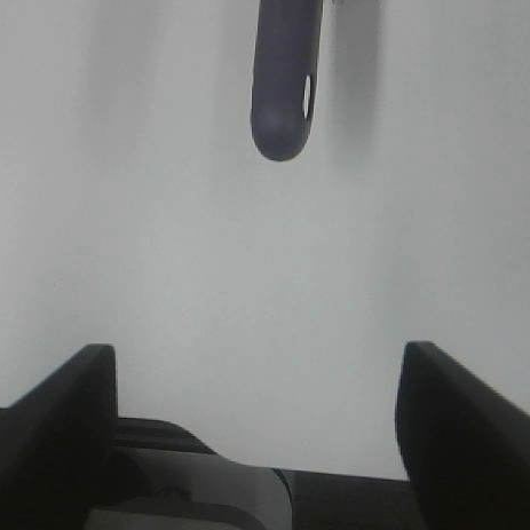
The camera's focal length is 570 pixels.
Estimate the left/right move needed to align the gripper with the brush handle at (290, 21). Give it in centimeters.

right: 1.9 cm

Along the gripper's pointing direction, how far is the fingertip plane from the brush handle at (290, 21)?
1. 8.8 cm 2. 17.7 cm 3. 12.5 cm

2. 17.7 cm

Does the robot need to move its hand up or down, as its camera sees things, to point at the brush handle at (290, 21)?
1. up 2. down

1. up

